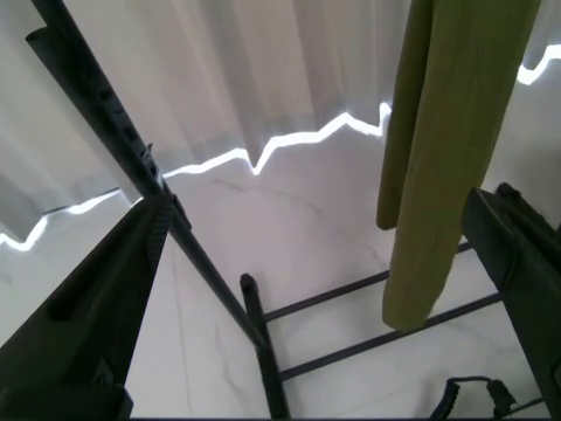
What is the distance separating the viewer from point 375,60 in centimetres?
109.1

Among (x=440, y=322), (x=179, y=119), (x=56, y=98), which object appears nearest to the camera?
(x=440, y=322)

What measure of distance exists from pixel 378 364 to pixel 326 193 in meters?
0.51

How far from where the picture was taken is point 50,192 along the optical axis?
3.884ft

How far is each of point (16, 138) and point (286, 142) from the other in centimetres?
77.7

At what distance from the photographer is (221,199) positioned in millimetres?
1191

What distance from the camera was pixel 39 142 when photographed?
105.2 cm

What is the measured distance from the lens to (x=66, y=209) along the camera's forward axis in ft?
4.08

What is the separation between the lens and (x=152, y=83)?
1.05m

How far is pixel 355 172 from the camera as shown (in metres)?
1.15

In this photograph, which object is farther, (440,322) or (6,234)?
(6,234)

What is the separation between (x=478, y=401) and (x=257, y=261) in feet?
1.92

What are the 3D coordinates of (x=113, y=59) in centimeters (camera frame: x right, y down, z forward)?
(-42.7, -38.9, 98.0)

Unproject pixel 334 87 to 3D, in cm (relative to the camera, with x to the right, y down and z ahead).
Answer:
(17.5, -39.3, 121.5)

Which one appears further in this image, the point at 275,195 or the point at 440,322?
the point at 275,195

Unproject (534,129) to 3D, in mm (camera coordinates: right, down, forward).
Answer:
(770, -246, 1128)

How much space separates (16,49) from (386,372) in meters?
1.09

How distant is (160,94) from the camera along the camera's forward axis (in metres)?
1.08

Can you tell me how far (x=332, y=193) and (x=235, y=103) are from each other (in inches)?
15.55

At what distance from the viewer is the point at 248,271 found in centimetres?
100.5

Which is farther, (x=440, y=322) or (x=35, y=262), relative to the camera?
(x=35, y=262)

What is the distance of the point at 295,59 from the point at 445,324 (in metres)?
0.81

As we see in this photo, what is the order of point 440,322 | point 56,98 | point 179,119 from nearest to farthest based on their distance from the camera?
point 440,322 → point 56,98 → point 179,119
